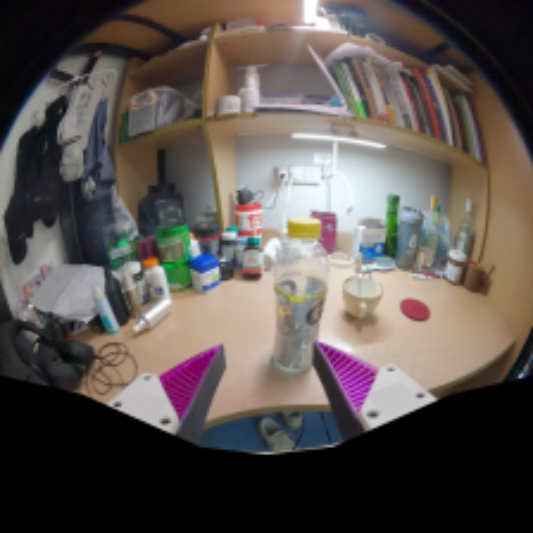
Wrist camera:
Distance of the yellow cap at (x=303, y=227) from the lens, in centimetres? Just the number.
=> 23.1
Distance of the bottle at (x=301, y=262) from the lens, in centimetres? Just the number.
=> 23.1
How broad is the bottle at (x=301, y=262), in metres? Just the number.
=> 0.059
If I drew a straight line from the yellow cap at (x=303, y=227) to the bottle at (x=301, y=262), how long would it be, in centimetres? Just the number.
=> 4.1
